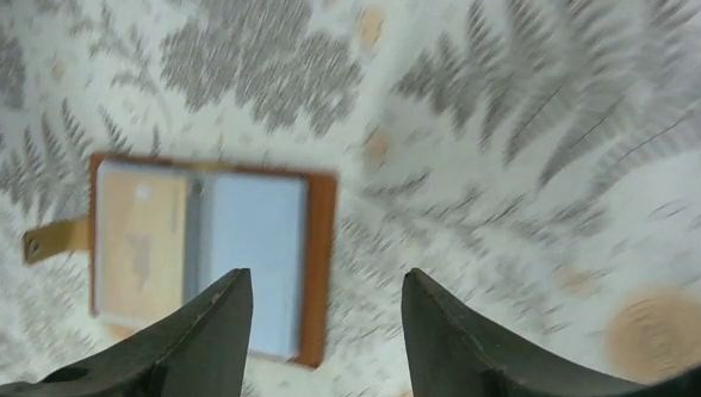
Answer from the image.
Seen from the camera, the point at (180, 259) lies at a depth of 28.0 centimeters.
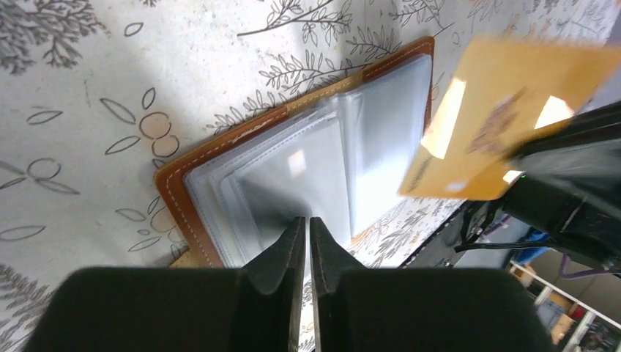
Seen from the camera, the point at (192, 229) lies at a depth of 12.1 centimeters.
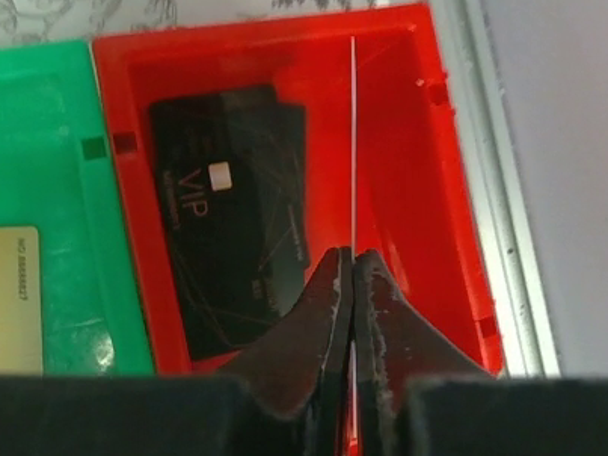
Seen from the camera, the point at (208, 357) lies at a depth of 28.5 centimeters.
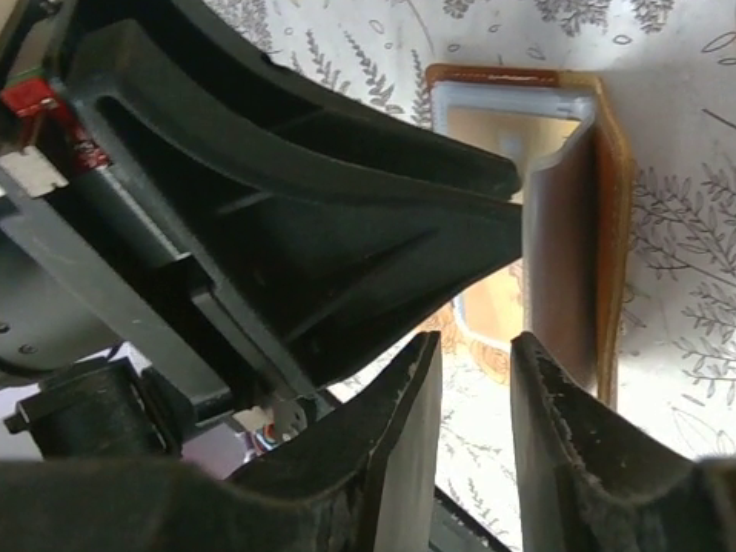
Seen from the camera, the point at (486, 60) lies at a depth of 22.6 centimeters.
